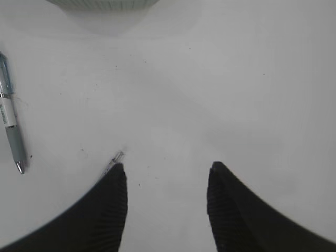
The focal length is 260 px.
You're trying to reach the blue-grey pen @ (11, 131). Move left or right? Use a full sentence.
From the hand's current position, the blue-grey pen @ (11, 131) is to the left.
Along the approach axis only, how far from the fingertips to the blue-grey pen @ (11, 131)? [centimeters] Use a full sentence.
Moving straight along its axis, the tool tip reaches the level of the blue-grey pen @ (11, 131) after 15.7 cm.
